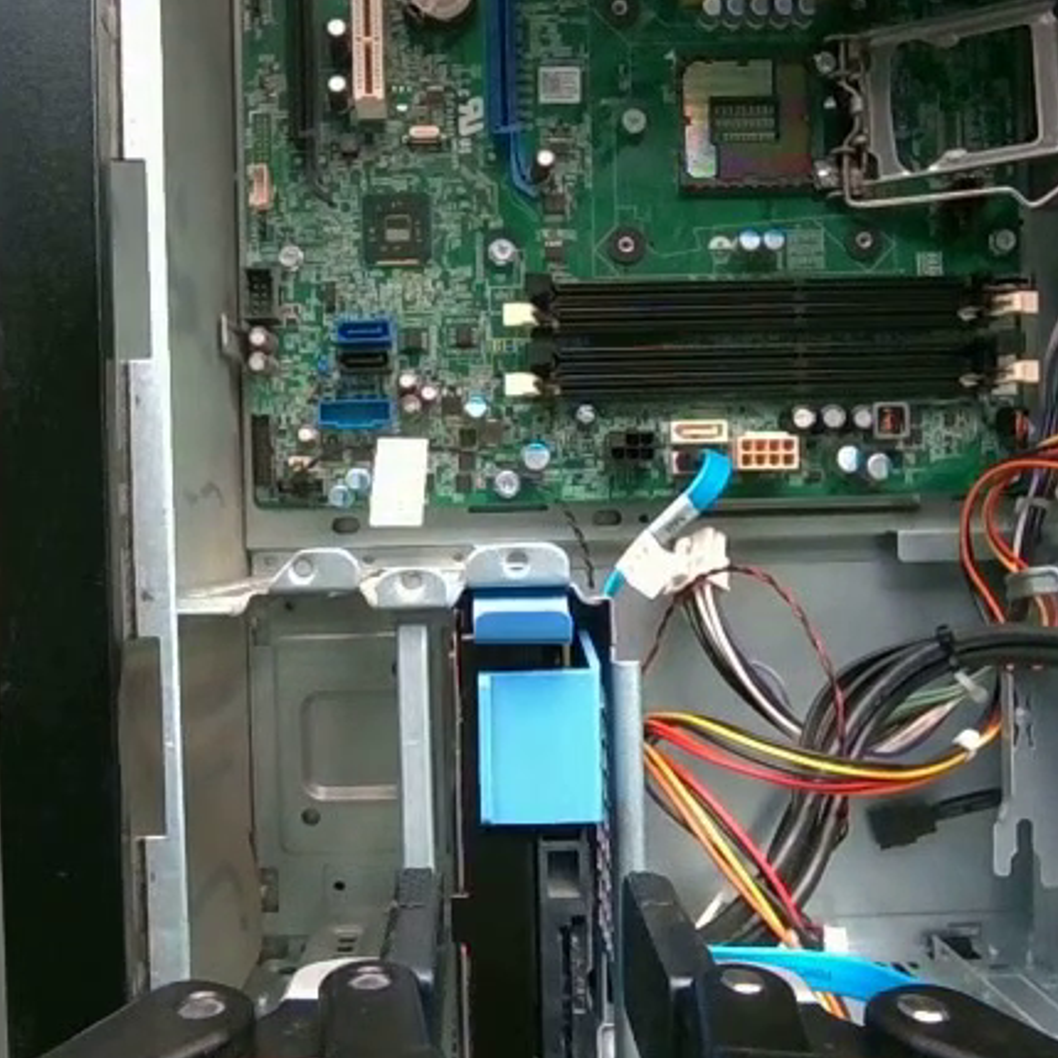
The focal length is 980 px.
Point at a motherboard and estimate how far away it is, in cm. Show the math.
Position in the image: (561, 250)
Edges: (245, 223), (1017, 223)
Span in pixels = 1017 - 245 = 772 px
True span ≈ 24.4 cm
Depth = focal length × true span / span in pixels = 980 × 24.4 / 772 = 31.0 cm
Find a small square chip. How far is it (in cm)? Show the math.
Position in the image: (395, 218)
Edges: (397, 193), (397, 265)
Span in pixels = 265 - 193 = 72 px
True span ≈ 2.3 cm
Depth = focal length × true span / span in pixels = 980 × 2.3 / 72 = 31.3 cm
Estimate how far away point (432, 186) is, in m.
0.307
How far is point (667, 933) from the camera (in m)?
0.127
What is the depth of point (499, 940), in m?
0.170
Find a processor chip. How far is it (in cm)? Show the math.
Position in the image: (748, 107)
Edges: (747, 60), (747, 191)
Span in pixels = 191 - 60 = 131 px
True span ≈ 4.2 cm
Depth = focal length × true span / span in pixels = 980 × 4.2 / 131 = 31.4 cm
